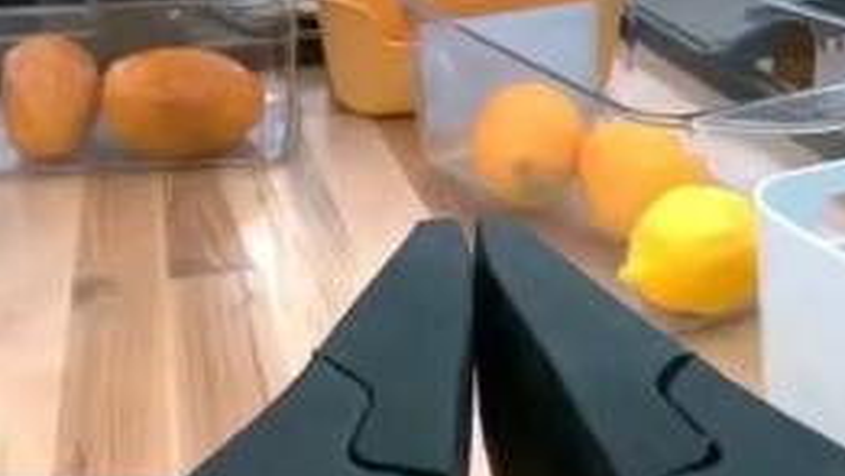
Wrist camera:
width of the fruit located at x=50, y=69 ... 53 mm
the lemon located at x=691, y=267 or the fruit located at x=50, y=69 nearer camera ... The lemon
